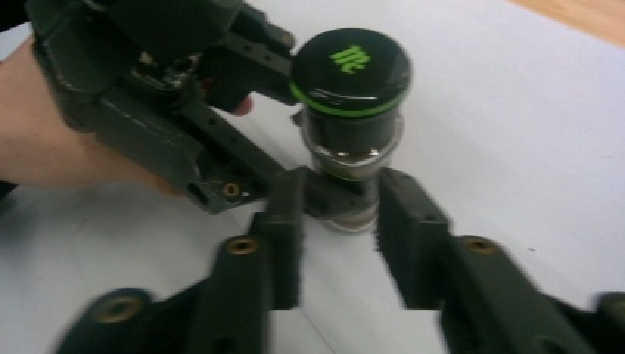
Looking at the spot at pixel column 280, row 92 and the spot at pixel column 447, row 145, what sits nearer the lens is the spot at pixel column 280, row 92.
Straight-line distance, the spot at pixel column 294, row 157 to the spot at pixel column 447, row 145: 10.2 cm.
The extra depth of the spot at pixel column 294, row 157 over the spot at pixel column 99, row 40 is 12.4 cm.
Measured in 3D, the distance from the spot at pixel column 329, row 316 to the spot at pixel column 333, row 148 is 9.6 cm.
The spot at pixel column 525, row 248 appears at a camera distance of 17.4 cm.
Between the spot at pixel column 329, row 316 and the spot at pixel column 333, row 148, the one closer to the camera is the spot at pixel column 333, row 148.
From the spot at pixel column 99, row 40 to the spot at pixel column 280, row 92 it is 7.6 cm.
